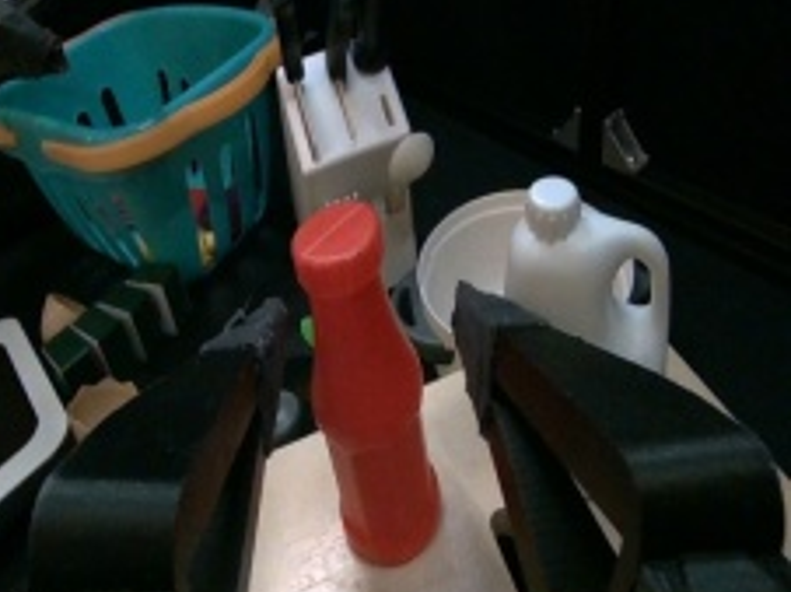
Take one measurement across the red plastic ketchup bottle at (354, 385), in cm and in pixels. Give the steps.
Physical size: about 2.6 cm
Opposite edges: (314, 391), (422, 375)
Size in pixels = sqrt((422 - 314)^2 + (391 - 375)^2) = 109 px
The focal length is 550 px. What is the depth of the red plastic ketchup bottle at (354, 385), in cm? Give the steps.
Depth = focal length * physical size / size in pixels = 550 * 2.6 / 109 = 13.1 cm
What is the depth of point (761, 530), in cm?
7.1
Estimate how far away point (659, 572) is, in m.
0.07
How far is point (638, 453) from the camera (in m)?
0.07
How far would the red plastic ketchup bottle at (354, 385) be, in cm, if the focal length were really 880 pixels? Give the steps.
Depth = focal length * physical size / size in pixels = 880 * 2.6 / 109 = 21.0 cm
